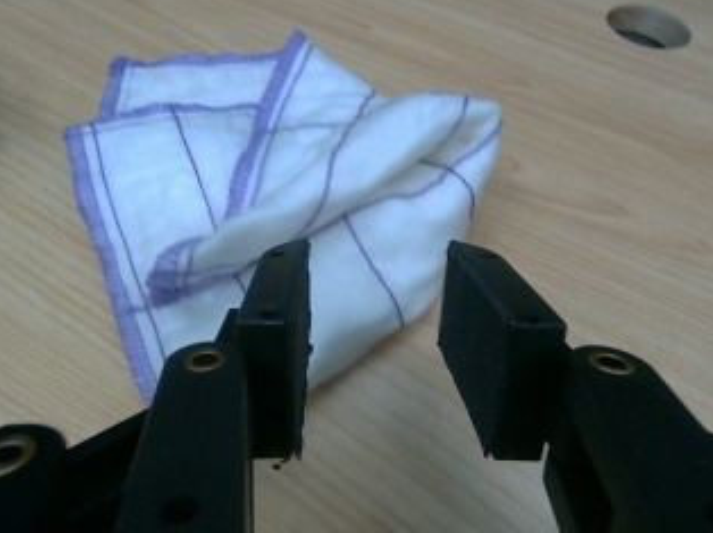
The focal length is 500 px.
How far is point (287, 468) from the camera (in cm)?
15.2
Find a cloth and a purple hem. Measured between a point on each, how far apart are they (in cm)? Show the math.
Cloth: pixel (244, 153), depth: about 19.6 cm
Purple hem: pixel (144, 375), depth: about 16.1 cm
Gap across the image: about 8.5 cm
Depth gap = 19.6 - 16.1 = 3.5 cm
Straight-line distance = sqrt(gap across the image^2 + depth gap^2) = sqrt(8.5^2 + 3.5^2) = 9.2 cm
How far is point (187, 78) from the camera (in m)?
0.250
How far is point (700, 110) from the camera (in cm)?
25.9
